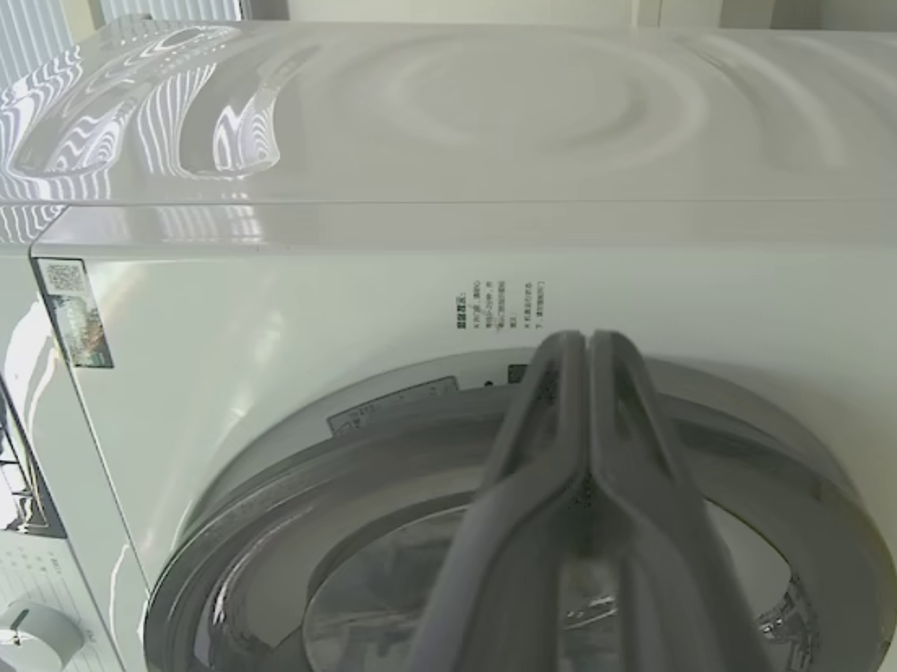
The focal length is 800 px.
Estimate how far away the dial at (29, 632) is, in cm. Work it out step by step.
Real size ≈ 5.5 cm
Opposite edges: (2, 614), (70, 661)
Size in the image = sqrt((70 - 2)^2 + (661 - 614)^2) = 83 px
Depth = focal length * real size / size in the image = 800 * 5.5 / 83 = 53.0 cm
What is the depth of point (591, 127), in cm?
56.1
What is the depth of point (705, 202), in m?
0.46
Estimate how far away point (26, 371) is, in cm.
42.4
